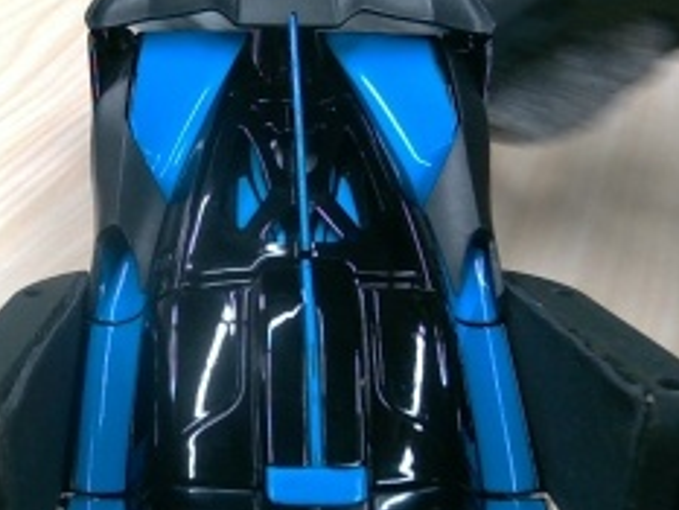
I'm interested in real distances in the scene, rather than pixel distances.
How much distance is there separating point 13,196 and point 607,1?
0.193m

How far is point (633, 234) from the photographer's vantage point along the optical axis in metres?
0.269

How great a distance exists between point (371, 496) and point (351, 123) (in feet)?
0.174

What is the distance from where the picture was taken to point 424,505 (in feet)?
0.276

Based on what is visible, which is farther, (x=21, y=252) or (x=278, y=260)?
(x=21, y=252)

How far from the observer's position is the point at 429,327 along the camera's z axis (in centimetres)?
9.0

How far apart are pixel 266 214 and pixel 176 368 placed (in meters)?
0.026

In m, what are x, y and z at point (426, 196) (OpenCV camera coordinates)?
(0.012, -0.008, 0.094)

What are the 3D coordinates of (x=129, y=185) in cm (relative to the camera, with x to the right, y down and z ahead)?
(-3.1, -1.0, 8.9)

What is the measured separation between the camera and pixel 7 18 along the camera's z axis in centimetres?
28.7

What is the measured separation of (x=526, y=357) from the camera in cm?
8.7

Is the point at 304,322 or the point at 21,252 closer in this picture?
the point at 304,322

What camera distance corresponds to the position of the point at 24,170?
0.226m

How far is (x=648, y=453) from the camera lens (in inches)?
2.70

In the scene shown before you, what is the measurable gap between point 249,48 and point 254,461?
0.061 meters

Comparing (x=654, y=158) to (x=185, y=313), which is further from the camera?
(x=654, y=158)

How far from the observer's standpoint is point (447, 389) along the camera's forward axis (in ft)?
0.291
